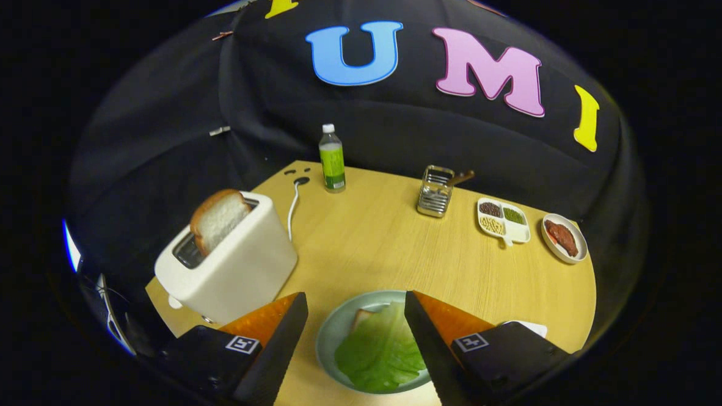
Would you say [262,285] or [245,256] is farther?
[262,285]

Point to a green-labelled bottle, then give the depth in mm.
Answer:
[332, 159], 514 mm

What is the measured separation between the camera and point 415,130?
1.915 ft

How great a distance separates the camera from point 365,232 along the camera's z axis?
0.43 metres

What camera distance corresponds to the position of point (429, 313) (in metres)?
0.10

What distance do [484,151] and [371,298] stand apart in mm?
584

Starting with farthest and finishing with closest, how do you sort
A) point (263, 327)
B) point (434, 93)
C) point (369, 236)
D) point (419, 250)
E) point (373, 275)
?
point (434, 93) → point (369, 236) → point (419, 250) → point (373, 275) → point (263, 327)

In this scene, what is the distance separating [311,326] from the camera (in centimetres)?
24.4

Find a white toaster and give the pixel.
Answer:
[232, 265]

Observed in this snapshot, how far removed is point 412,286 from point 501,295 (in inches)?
7.08

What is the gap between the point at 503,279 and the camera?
29.3 cm

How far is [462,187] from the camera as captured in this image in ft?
2.09

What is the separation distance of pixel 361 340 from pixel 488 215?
1.436ft

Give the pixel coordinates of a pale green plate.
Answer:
(336, 331)

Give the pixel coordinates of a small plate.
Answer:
(564, 238)

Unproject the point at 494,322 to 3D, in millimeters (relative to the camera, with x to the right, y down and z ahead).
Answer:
(228, 223, 220)

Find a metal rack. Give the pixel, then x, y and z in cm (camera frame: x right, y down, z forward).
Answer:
[435, 191], at (17.5, -3.3, 44.6)

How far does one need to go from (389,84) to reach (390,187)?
0.38 metres

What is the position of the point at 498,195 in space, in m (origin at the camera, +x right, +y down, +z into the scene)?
(0.489, -0.040, 0.593)

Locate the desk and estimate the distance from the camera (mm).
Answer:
(391,246), 393 mm

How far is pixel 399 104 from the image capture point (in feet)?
1.79

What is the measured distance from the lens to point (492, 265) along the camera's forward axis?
328 millimetres

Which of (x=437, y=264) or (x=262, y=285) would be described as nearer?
(x=262, y=285)
